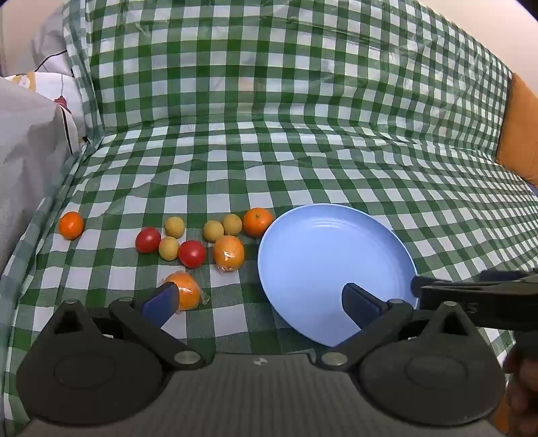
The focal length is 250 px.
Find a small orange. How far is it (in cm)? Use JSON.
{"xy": [71, 223], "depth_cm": 26.2}
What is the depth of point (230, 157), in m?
0.43
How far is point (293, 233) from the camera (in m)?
0.29
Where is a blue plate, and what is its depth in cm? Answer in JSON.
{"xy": [318, 248], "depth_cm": 29.2}
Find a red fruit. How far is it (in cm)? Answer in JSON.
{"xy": [191, 252], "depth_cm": 26.7}
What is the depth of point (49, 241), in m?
0.26
